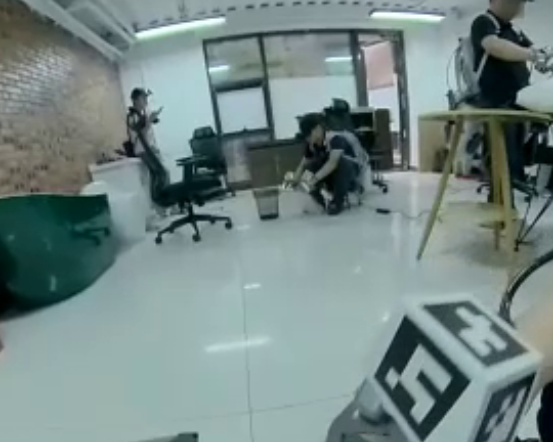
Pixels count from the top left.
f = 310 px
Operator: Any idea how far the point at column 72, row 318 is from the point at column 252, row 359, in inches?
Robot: 40.6 in.
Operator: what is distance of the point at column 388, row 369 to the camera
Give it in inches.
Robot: 6.3 in.
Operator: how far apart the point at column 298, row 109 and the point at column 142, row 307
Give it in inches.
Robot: 170.3 in.
